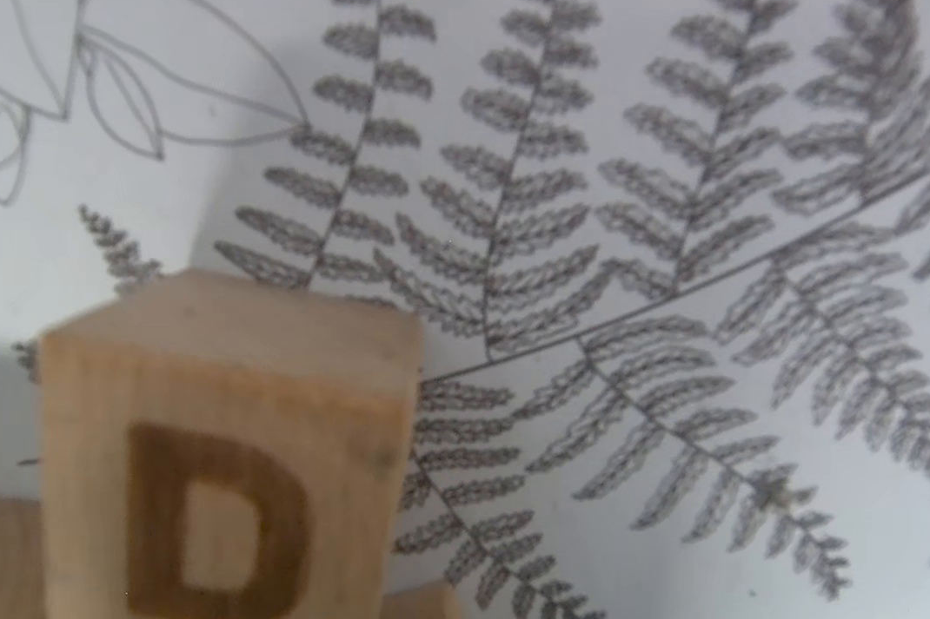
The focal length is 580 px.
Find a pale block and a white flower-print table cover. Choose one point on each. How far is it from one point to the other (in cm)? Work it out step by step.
Pale block: pixel (231, 395), depth ≈ 4.6 cm
White flower-print table cover: pixel (781, 160), depth ≈ 6.8 cm
Difference in the image plane ≈ 6.2 cm
Depth difference = 6.8 − 4.6 = 2.2 cm
Total distance = √(difference in the image plane² + depth difference²) = √(6.2² + 2.2²) = 6.6 cm
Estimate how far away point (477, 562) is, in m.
0.086
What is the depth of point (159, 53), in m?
0.064
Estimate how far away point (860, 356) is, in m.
0.076
